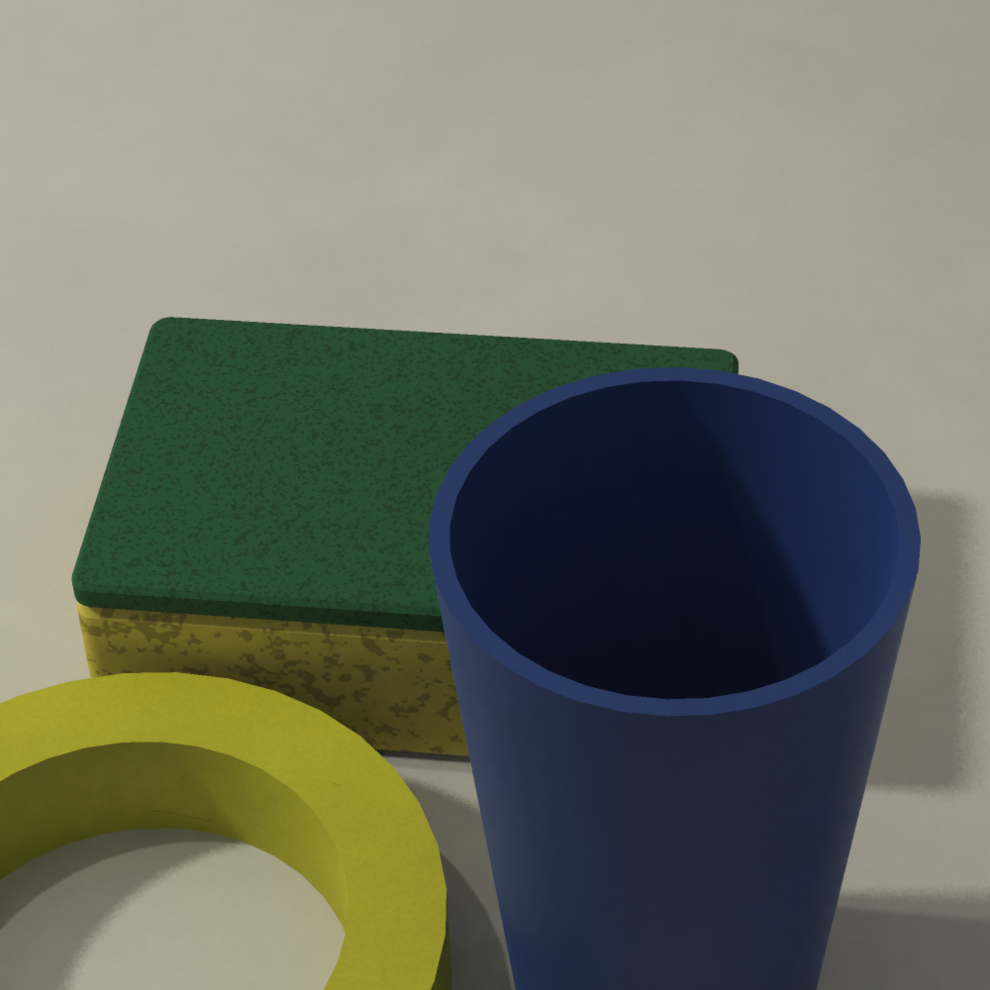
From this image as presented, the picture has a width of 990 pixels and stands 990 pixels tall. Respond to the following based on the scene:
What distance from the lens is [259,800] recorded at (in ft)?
1.64

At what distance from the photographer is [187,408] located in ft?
1.75

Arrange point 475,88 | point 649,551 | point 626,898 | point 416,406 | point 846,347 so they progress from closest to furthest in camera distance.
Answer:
point 626,898
point 649,551
point 416,406
point 846,347
point 475,88

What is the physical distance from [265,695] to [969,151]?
23.8 centimetres

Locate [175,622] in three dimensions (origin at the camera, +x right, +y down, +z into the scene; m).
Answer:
(-0.057, 0.023, 0.506)

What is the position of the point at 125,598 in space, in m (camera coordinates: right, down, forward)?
(-0.066, 0.018, 0.503)

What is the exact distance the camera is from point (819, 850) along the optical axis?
0.42 meters

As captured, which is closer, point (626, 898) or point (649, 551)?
point (626, 898)

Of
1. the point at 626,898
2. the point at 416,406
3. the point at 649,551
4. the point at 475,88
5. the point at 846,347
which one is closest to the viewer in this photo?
the point at 626,898

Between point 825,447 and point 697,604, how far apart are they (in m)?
0.04

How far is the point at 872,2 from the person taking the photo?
0.69 metres

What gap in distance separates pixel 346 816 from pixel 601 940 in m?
0.07

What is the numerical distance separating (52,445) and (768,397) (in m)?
0.21

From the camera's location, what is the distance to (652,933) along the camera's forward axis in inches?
16.54

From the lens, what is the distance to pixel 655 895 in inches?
16.23

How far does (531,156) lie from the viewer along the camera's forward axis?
0.65 meters

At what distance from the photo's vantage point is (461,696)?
16.19 inches

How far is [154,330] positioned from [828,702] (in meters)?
0.21

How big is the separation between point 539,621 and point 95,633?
4.03 inches

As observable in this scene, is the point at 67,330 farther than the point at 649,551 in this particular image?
Yes

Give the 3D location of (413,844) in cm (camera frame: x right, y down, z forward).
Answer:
(-1.4, 5.9, 47.9)

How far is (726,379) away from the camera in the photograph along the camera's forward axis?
42.5 cm

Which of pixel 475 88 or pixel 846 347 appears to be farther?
pixel 475 88
